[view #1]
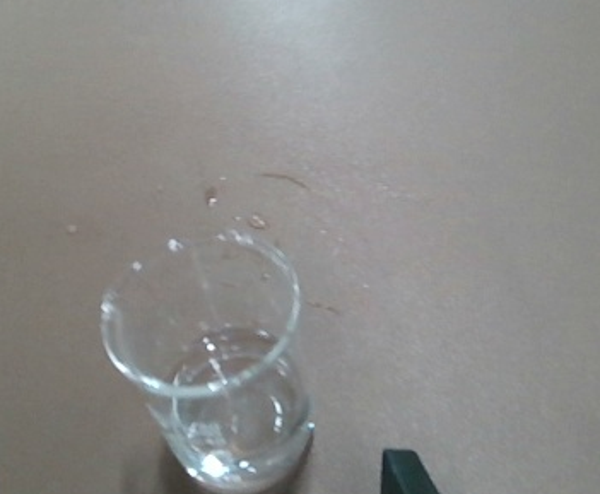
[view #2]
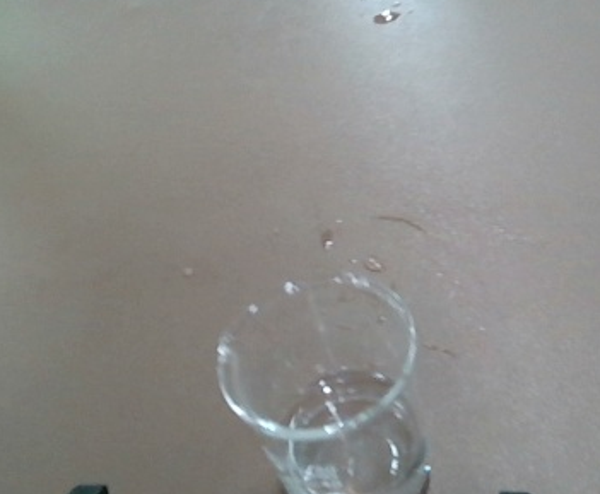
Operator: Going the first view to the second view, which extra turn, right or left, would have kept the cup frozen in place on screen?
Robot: Right
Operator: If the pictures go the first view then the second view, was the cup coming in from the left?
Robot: Yes
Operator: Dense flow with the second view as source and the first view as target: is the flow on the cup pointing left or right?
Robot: Left
